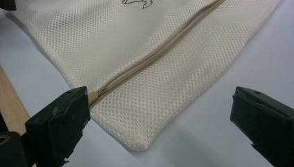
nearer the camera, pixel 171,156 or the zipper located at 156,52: Pixel 171,156
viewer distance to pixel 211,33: 20 centimeters
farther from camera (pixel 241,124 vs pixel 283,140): Pixel 241,124
